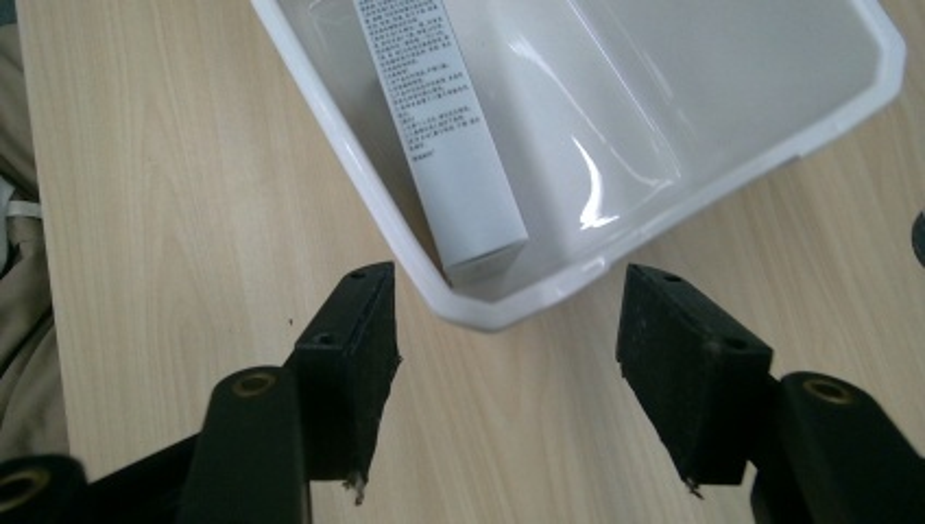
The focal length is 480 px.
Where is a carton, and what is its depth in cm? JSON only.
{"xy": [448, 140], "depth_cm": 19.0}
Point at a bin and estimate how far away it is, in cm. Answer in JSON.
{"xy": [764, 121], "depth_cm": 22.5}
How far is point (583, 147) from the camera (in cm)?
28.4
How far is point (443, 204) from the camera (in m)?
0.19
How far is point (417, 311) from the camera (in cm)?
27.0
